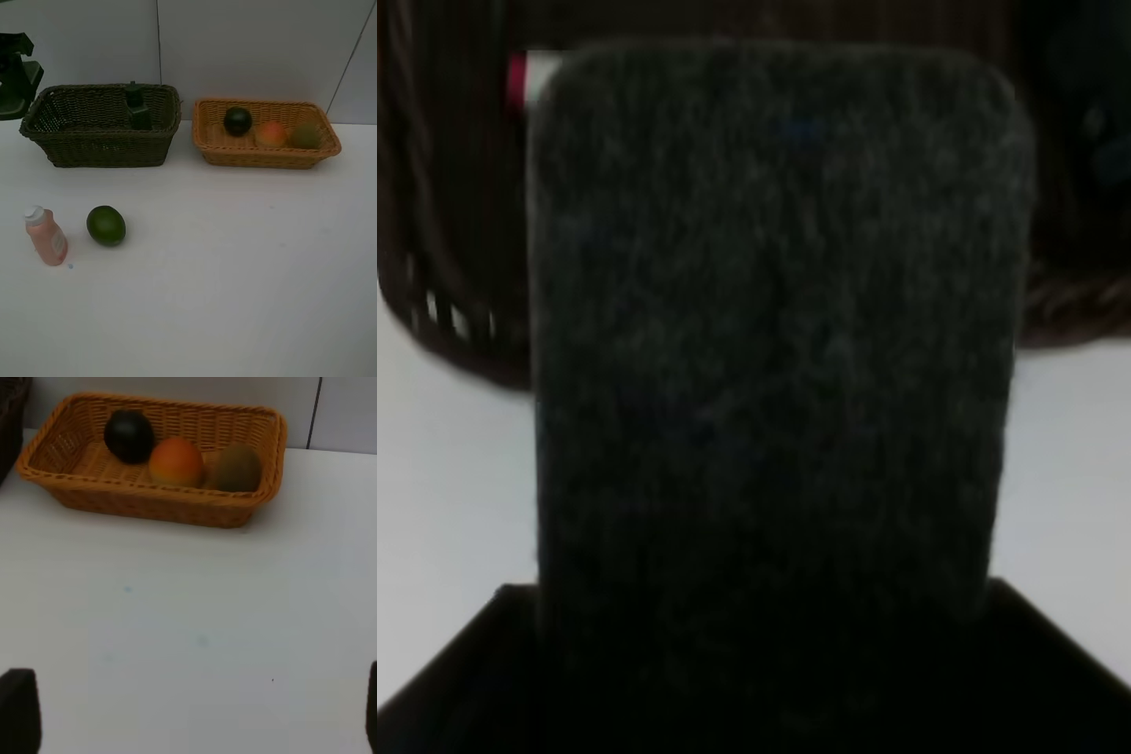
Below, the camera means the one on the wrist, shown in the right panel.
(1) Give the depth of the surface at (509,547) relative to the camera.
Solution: From the lens, the surface at (509,547) is about 0.312 meters away.
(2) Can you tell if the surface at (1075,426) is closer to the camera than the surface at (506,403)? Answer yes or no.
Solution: No.
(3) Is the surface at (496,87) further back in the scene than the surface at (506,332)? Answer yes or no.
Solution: Yes.
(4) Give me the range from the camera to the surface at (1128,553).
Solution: The camera's distance to the surface at (1128,553) comes out to 0.367 meters.
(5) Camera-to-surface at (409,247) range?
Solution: From where the picture was taken, the surface at (409,247) is about 0.209 meters away.
